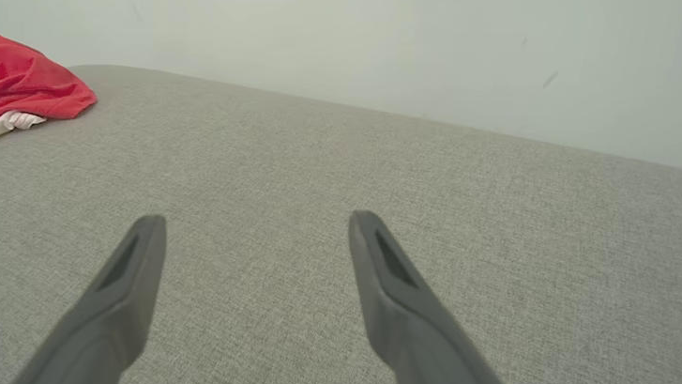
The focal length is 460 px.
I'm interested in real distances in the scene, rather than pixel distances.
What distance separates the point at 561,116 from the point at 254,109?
1.080 ft

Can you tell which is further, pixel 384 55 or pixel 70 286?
pixel 384 55

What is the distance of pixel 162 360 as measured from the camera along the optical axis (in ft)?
0.639

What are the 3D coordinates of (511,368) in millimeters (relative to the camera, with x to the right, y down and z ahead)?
(70, 73, 197)

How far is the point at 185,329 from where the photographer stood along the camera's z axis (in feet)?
0.680

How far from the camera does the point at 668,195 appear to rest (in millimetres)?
314

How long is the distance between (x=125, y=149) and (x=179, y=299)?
0.573 feet

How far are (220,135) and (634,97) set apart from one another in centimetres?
40.6

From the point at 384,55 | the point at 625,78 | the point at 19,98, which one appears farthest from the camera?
the point at 384,55

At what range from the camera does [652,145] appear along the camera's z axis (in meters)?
0.506

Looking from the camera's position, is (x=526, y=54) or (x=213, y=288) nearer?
(x=213, y=288)

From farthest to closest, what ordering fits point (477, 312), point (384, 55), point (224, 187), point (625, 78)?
point (384, 55) → point (625, 78) → point (224, 187) → point (477, 312)

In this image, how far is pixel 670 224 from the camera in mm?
285

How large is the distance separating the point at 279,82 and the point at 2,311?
1.618 ft

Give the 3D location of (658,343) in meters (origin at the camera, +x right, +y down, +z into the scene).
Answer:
(0.136, 0.065, 0.211)

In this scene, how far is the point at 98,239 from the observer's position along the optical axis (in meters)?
0.256

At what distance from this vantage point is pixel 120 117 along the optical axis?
396mm

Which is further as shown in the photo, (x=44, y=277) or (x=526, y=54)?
(x=526, y=54)

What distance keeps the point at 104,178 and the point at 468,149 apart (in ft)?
0.870

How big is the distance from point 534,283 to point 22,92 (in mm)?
441

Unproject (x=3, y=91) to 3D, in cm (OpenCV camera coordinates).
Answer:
(-30.8, -9.4, 38.6)

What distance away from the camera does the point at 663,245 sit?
26.9cm

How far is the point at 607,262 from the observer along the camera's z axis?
0.831 feet
